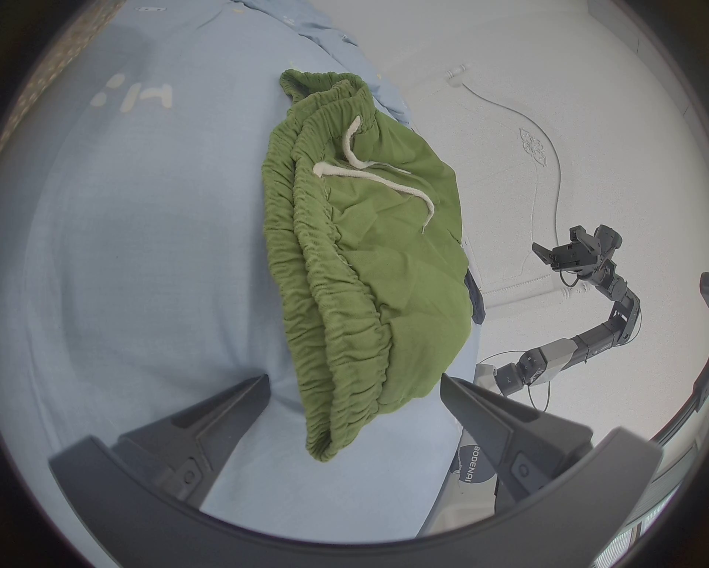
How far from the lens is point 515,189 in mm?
668

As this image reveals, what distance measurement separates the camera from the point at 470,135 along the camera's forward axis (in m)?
0.744

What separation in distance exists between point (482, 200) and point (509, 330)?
647 millimetres

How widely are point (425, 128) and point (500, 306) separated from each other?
1063 mm

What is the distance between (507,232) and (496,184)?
0.787 feet

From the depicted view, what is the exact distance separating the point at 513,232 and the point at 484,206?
184 millimetres

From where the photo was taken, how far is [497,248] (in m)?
0.773

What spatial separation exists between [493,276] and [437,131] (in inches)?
33.51

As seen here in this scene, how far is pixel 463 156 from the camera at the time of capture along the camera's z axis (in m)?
0.794

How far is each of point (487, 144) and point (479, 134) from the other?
0.247 feet

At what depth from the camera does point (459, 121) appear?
29.83 inches

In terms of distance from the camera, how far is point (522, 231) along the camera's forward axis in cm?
68.4

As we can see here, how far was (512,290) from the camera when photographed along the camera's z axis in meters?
0.747

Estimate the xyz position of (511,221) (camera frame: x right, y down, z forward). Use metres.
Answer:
(0.732, -0.296, 0.708)

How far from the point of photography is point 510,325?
0.754 metres

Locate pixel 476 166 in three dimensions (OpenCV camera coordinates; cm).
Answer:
(61.2, -59.3, 76.1)

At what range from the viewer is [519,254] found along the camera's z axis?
0.710 metres

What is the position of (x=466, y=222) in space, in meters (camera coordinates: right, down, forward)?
(0.560, -0.312, 0.849)
